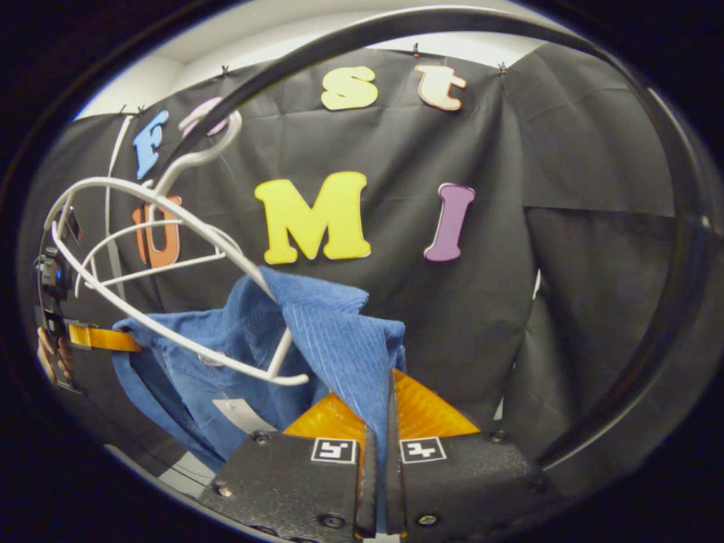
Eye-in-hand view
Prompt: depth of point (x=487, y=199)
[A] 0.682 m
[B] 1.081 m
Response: [A] 0.682 m

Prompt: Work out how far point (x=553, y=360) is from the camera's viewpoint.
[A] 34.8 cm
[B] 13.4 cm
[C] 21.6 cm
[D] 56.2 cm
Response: [D] 56.2 cm

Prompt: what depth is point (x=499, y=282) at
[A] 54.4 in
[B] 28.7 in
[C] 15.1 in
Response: [B] 28.7 in

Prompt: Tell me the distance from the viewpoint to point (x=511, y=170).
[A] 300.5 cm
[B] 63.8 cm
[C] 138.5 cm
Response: [B] 63.8 cm

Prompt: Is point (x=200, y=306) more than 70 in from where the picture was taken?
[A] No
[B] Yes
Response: [A] No

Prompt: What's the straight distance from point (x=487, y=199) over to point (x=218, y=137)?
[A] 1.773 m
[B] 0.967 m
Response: [B] 0.967 m

